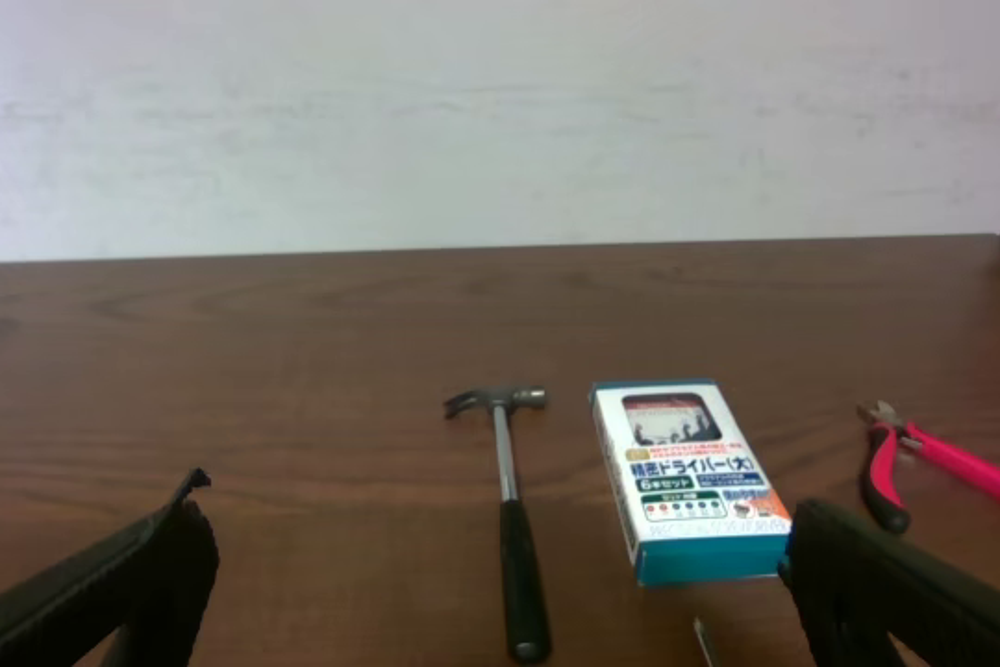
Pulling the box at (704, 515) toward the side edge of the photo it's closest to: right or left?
Right.

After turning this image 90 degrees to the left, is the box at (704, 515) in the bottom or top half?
Top.

